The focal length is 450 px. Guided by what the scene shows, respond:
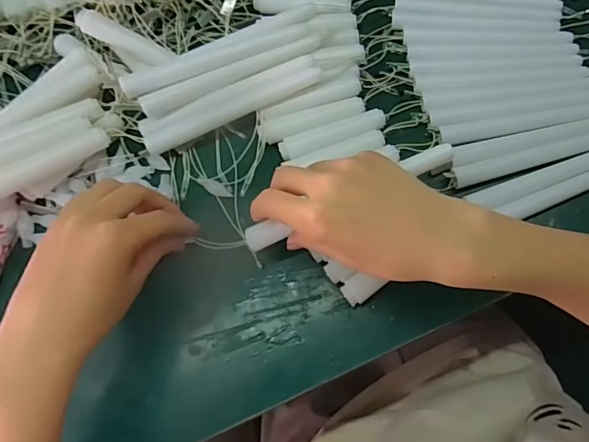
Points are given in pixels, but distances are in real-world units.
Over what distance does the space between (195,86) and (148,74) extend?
36 millimetres

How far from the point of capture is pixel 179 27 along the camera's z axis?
413 mm

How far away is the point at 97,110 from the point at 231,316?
0.660ft

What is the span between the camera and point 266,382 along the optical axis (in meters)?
0.335

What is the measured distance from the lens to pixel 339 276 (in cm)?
33.1

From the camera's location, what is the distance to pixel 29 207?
1.317 ft

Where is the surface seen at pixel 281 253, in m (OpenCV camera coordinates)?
(-0.007, 0.024, 0.355)

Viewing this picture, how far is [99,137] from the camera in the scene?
0.381 metres

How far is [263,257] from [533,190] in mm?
215

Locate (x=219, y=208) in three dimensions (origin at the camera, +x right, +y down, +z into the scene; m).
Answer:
(-0.057, -0.012, 0.378)

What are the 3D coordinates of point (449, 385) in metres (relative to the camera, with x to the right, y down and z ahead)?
(0.176, 0.185, 0.507)

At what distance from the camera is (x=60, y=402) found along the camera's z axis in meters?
0.297

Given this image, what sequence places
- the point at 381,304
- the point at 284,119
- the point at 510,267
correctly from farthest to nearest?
the point at 284,119 > the point at 381,304 > the point at 510,267

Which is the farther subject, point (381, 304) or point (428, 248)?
point (381, 304)

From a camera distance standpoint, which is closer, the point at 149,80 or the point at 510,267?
the point at 510,267

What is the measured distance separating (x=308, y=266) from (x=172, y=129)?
157 millimetres

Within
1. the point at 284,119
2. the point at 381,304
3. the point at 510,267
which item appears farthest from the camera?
the point at 284,119

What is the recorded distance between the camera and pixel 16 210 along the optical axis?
0.397 meters

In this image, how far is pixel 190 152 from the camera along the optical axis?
394 millimetres

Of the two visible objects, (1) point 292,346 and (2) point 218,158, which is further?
(2) point 218,158

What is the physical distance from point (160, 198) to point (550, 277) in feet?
0.879

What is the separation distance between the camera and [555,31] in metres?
0.350
